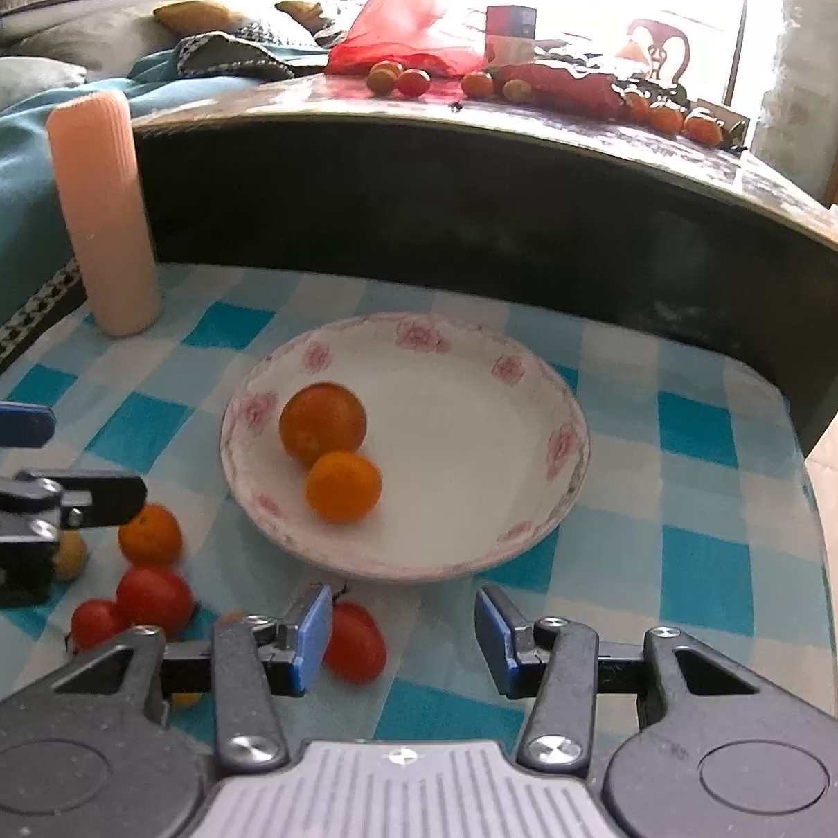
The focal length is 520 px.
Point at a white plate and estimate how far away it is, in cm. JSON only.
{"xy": [566, 440], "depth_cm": 24.3}
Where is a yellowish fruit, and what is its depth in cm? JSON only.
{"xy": [70, 555], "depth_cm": 20.6}
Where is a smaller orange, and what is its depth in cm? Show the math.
Pixel: (344, 486)
Edges: (305, 488), (381, 488)
Size in the image = 381 - 305 = 76 px
Actual size ~ 3.4 cm
Depth = focal length * actual size / size in the image = 520 * 3.4 / 76 = 23.3 cm
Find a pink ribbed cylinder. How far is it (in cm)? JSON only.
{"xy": [105, 211], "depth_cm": 26.2}
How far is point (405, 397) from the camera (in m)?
0.285
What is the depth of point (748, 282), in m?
0.270
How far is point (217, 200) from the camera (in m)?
0.349
